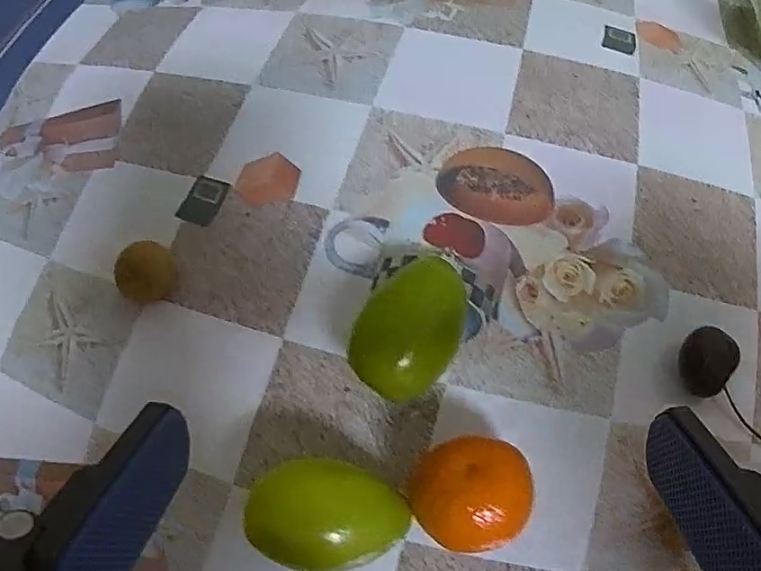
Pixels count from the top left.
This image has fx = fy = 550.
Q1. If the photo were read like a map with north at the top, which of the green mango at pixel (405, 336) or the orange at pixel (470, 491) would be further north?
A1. the green mango

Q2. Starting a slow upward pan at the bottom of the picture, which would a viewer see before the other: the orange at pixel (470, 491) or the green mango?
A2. the orange

